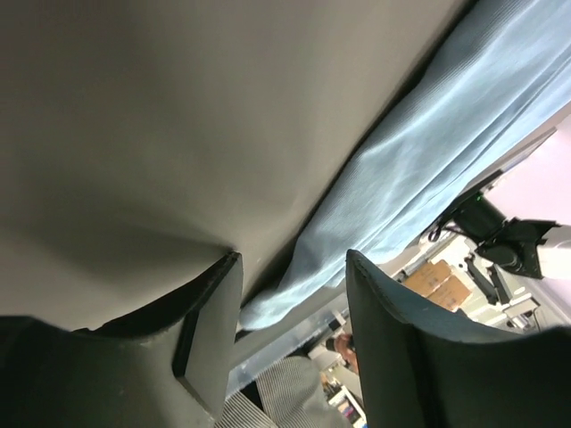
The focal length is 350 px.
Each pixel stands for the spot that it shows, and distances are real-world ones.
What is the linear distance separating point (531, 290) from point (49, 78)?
102.5 cm

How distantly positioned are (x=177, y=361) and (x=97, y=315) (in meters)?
0.064

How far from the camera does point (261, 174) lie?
0.109 m

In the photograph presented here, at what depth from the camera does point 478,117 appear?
0.150m

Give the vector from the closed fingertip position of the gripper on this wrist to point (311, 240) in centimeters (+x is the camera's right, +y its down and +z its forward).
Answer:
(1.0, -0.6, 2.9)

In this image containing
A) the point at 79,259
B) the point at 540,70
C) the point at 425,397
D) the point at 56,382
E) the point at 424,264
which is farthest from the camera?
the point at 424,264

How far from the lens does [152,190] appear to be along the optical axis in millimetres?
82

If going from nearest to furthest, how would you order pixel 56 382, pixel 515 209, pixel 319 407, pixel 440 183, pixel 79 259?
pixel 56 382 < pixel 79 259 < pixel 440 183 < pixel 515 209 < pixel 319 407

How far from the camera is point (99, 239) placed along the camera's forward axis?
85mm

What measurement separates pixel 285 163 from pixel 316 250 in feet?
0.257

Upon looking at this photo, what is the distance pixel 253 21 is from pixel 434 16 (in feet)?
0.203

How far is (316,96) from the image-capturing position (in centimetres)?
9.4

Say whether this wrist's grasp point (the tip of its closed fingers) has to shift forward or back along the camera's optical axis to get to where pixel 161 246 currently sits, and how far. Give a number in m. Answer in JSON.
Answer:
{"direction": "back", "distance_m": 0.043}

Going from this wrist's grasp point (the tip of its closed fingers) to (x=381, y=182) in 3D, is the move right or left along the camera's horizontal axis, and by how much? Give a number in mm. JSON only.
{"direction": "right", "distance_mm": 40}

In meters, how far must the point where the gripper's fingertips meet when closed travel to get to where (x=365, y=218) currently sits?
0.046

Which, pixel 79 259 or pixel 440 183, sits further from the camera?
pixel 440 183

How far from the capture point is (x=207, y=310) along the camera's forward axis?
0.089 m

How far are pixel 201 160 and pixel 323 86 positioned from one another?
37 mm

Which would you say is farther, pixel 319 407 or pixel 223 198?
pixel 319 407

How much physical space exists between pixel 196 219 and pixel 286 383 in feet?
3.411

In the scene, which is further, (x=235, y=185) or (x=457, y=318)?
(x=235, y=185)

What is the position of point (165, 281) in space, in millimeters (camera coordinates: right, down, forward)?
(-46, 24, 127)

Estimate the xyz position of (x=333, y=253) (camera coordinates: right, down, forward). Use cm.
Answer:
(2.3, 2.1, 18.4)

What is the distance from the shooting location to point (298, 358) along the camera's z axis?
1.072 m

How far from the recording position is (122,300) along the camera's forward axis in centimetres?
11.9

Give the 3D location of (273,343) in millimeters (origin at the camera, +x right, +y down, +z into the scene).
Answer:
(-23, 178, 478)

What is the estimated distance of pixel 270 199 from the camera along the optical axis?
127 mm
